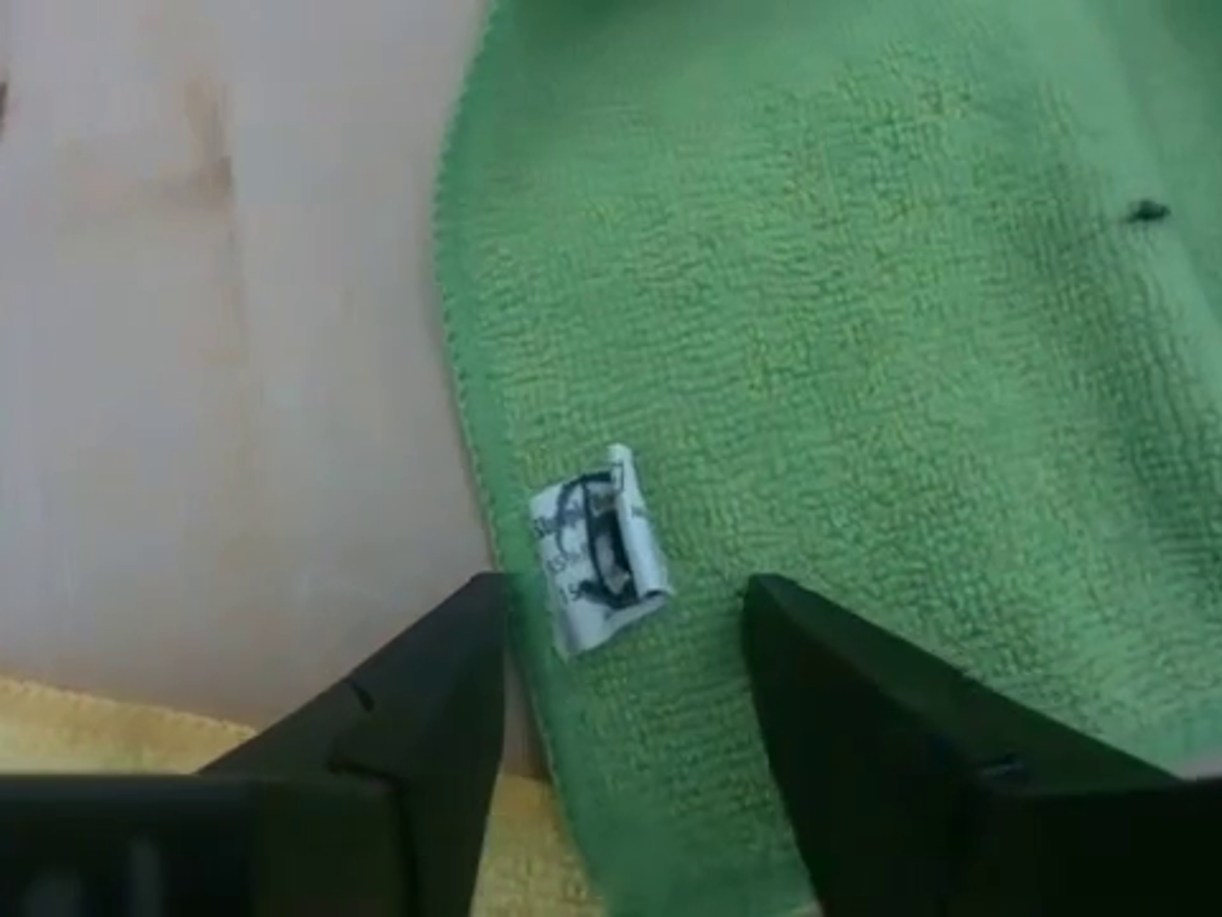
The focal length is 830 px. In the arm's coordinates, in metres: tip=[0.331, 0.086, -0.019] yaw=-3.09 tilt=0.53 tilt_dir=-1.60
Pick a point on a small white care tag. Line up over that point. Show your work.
Small white care tag: at (596, 554)
Going straight down, the gripper lands at: (621, 603)
Offset right in the picture ≈ -0.004 m
Offset up in the picture ≈ 0.006 m
Picture right, in the arm's axes = (cos(yaw), sin(yaw)) = (cos(-3.09), sin(-3.09)) = (-0.999, -0.052)
Picture up, in the arm's axes = (-sin(yaw), cos(yaw)) = (0.052, -0.999)
Move = offset right × picture right + offset up × picture up = -0.004 × (-0.999, -0.052) + 0.006 × (0.052, -0.999) = (0.004, -0.006) m
Goal = tip + move = (0.331, 0.086) + (0.004, -0.006) = (0.335, 0.080) m
Distance to move = √(0.004² + (-0.006)²) = 0.007 m
Lined up before the move (within 0.02 m)? 0.007 < 0.02, so yes
